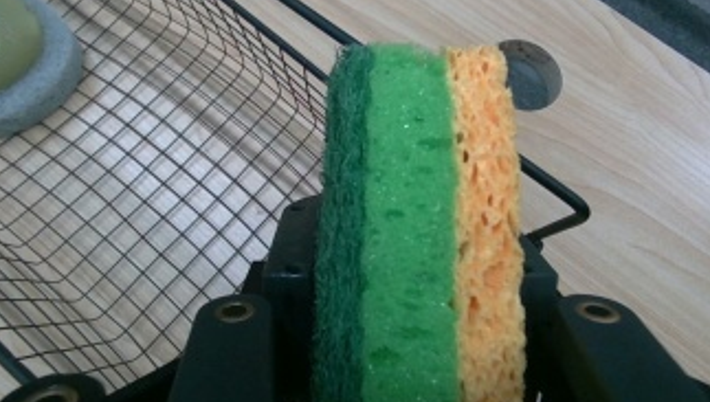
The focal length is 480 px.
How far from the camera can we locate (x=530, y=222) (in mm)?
260

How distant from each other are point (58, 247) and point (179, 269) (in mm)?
58

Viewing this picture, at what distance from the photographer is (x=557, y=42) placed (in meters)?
0.300

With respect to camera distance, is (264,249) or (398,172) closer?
(398,172)

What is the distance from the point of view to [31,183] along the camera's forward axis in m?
0.237

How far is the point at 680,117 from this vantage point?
293 millimetres

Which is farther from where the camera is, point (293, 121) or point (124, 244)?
point (293, 121)

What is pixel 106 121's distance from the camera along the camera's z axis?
0.825 feet

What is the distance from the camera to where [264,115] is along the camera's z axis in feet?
0.851

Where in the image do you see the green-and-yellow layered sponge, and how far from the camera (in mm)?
(418,260), 64 mm

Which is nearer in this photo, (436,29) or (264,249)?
(264,249)

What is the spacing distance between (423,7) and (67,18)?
0.208 metres

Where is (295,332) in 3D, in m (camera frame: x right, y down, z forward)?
(-0.010, 0.022, 0.079)

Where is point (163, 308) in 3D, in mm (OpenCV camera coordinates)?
(-91, 51, 225)

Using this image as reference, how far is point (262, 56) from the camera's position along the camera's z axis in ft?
0.894

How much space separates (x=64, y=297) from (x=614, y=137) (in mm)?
308

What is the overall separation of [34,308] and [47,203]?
0.052 m

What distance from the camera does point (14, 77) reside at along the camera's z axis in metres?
0.229
